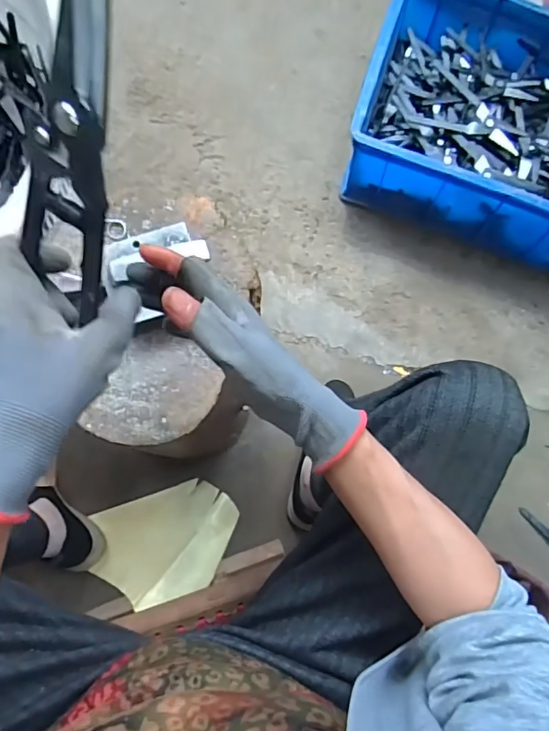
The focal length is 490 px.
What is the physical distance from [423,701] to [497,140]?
0.848m

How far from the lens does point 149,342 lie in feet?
1.728

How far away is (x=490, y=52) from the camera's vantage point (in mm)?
903

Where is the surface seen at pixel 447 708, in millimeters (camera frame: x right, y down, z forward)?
(106, 211, 259)

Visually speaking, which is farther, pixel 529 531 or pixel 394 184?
pixel 394 184

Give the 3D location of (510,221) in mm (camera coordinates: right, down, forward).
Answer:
(389, -229, 817)

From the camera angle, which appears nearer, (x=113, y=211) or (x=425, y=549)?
(x=425, y=549)

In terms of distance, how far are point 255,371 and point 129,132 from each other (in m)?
0.791

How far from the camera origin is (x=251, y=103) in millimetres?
980

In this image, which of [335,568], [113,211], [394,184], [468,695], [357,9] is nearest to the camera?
[468,695]

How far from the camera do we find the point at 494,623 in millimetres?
277

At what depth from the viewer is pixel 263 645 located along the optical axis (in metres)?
0.409

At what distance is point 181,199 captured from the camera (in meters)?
0.564

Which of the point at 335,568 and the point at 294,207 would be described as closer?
the point at 335,568

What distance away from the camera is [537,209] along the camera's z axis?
770 mm

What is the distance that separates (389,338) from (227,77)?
55.8cm

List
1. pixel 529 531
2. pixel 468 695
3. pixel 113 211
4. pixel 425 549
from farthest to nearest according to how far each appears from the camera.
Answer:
1. pixel 529 531
2. pixel 113 211
3. pixel 425 549
4. pixel 468 695

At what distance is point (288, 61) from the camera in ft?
3.282

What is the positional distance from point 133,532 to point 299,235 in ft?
1.883

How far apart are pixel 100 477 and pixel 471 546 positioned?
64.8 cm

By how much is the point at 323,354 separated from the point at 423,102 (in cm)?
44.7

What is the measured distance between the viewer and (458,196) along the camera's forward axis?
2.706 feet

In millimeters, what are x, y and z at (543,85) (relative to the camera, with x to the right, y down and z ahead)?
(461, -465, 883)
